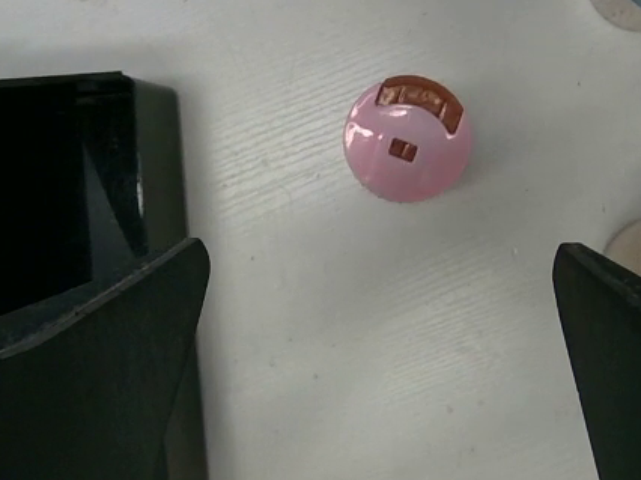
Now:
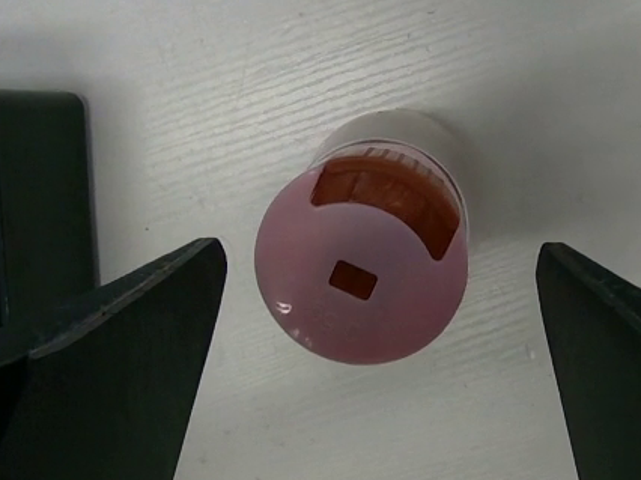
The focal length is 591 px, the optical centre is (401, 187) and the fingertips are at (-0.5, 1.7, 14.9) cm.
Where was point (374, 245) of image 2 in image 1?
[414, 129]
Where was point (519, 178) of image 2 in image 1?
[496, 128]
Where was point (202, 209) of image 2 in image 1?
[265, 167]
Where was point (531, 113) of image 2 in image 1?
[500, 81]
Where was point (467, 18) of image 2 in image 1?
[450, 16]
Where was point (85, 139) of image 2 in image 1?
[178, 121]
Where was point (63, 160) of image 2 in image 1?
[168, 132]
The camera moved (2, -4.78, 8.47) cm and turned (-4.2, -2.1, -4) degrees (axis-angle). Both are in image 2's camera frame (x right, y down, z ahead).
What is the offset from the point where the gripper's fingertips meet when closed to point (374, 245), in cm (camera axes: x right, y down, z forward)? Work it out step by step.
Match in image 1: (414, 129)
Lens distortion: small
Without the rotation = (414, 129) rotated by (4.2, 2.1, 4) degrees = (442, 87)
Parallax in y = 87 − 245 = -158 px
Pixels from centre = 87 − 187 = -100 px
Depth = (focal length × move down − pixels from centre × move ahead) / parallax = (591 × (-4.78) − (-100) × 8.47) / (-158) = (-2824.98 − (-847)) / (-158) = -1977.98 / (-158) = 12.5 cm
Right of the camera = (x − centre x) × depth / focal length = (374 − 401) × 12.5 / 591 = -0.6 cm
Down from the camera = (y − centre y) × depth / focal length = (245 − 187) × 12.5 / 591 = 1.2 cm
From the fingertips = (right, down, depth) − fingertips = (-0.6, 1.2, 12.5) − (-0.5, 1.7, 14.9) = (-0.1, -0.5, -2.4) cm
If I closed now, would that point be between the fingertips? no
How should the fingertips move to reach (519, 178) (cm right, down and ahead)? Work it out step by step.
Match in image 1: (496, 128)
Lens distortion: small
Without the rotation = (496, 128) rotated by (4.2, 2.1, 4) degrees = (525, 91)
Parallax in y = 91 − 178 = -87 px
Pixels from centre = 91 − 187 = -96 px
Depth = (focal length × move down − pixels from centre × move ahead) / parallax = (591 × (-4.78) − (-96) × 8.47) / (-87) = (-2824.98 − (-813.12)) / (-87) = -2011.86 / (-87) = 23.1 cm
Right of the camera = (x − centre x) × depth / focal length = (519 − 401) × 23.1 / 591 = 4.6 cm
Down from the camera = (y − centre y) × depth / focal length = (178 − 187) × 23.1 / 591 = -0.4 cm
From the fingertips = (right, down, depth) − fingertips = (4.6, -0.4, 23.1) − (-0.5, 1.7, 14.9) = (5.1, -2.1, 8.2) cm
If I closed now, would that point be between the fingertips? no
